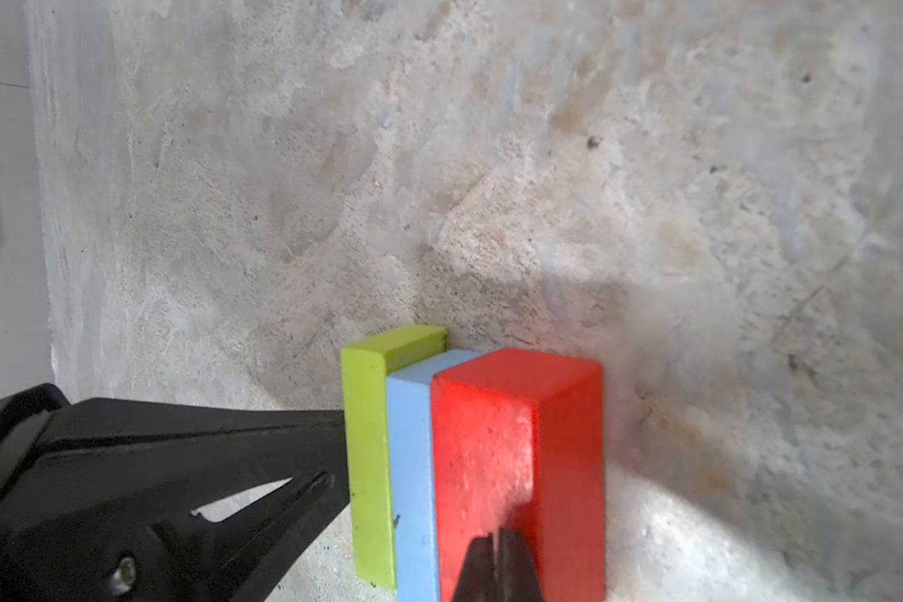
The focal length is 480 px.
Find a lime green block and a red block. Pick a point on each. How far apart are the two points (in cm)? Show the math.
Lime green block: pixel (404, 346), depth ≈ 12.5 cm
Red block: pixel (518, 402), depth ≈ 9.4 cm
Difference in the image plane ≈ 2.9 cm
Depth difference = 12.5 - 9.4 = 3.1 cm
Total distance = sqrt(difference in the image plane^2 + depth difference^2) = sqrt(2.9^2 + 3.1^2) = 4.2 cm
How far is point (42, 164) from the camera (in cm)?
43.1
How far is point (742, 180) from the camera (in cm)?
9.1
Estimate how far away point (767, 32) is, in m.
0.086
